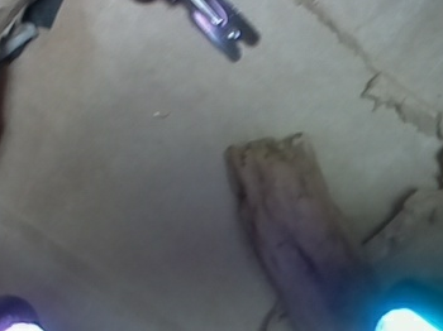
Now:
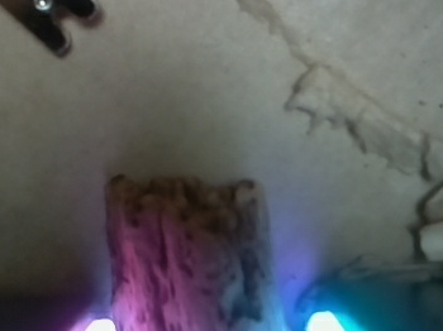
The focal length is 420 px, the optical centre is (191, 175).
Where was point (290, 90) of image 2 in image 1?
[364, 86]
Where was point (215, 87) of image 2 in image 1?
[322, 83]
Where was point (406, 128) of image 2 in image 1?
[429, 109]
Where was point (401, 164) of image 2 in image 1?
[425, 129]
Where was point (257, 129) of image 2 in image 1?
[344, 107]
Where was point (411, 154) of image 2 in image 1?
[431, 124]
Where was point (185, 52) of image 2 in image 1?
[307, 64]
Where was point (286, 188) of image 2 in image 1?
[359, 141]
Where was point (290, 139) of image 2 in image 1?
[362, 113]
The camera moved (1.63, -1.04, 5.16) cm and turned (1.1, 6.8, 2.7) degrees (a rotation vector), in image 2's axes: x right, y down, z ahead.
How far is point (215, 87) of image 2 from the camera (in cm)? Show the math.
In image 1: (322, 83)
Lens distortion: small
Corrected for the turn = (322, 83) rotated by (-1.1, -6.8, -2.7) degrees = (265, 89)
Disparity in x = 265 - 215 = 50 px
Pixels from centre = 265 - 191 = 74 px
Depth = (focal length * move right - pixels from centre * move ahead) / disparity = (420 * 1.63 - 74 * 5.16) / 50 = (684.6 - 381.84) / 50 = 302.76 / 50 = 6.1 cm
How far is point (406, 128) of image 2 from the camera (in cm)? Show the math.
In image 1: (429, 109)
Lens distortion: too large to triangulate
Depth: about 5.8 cm
